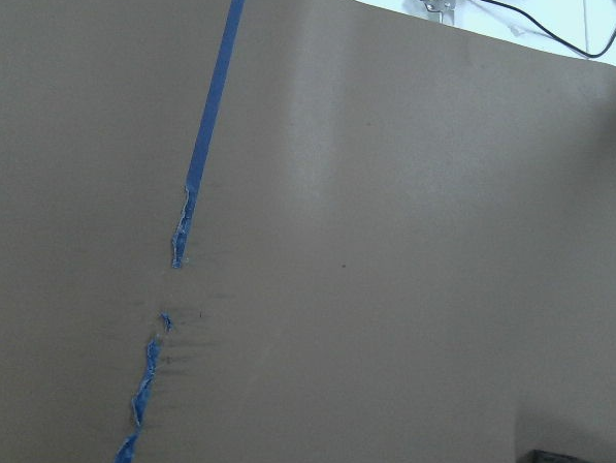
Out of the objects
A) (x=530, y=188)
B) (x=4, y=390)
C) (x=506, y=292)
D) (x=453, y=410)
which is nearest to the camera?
(x=4, y=390)

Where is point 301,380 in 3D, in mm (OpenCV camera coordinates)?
(-4, 97, 312)

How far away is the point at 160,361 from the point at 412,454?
6.80 inches

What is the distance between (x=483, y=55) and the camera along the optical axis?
0.42 metres

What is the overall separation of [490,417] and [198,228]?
0.24m

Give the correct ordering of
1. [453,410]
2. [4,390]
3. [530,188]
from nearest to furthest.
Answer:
1. [4,390]
2. [453,410]
3. [530,188]

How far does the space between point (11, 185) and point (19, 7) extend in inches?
5.60

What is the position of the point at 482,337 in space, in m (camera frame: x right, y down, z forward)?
(0.125, 0.076, 0.342)

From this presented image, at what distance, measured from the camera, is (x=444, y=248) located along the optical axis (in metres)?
0.36

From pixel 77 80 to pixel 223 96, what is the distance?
0.10 m

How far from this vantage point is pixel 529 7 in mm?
590

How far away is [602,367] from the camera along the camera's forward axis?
35.0 centimetres

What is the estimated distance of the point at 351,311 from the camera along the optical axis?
1.088ft

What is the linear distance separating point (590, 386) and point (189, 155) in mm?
335

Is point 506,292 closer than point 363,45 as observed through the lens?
Yes

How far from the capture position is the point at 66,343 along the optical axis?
0.29 m

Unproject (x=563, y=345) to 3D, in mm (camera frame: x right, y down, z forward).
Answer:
(189, 84, 351)

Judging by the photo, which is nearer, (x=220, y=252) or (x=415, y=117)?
(x=220, y=252)

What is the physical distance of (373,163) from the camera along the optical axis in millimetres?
369

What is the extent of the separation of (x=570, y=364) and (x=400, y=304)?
0.13 metres

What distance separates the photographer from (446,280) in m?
0.35

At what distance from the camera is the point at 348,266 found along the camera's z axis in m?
0.34

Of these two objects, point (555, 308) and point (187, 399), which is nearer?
point (187, 399)
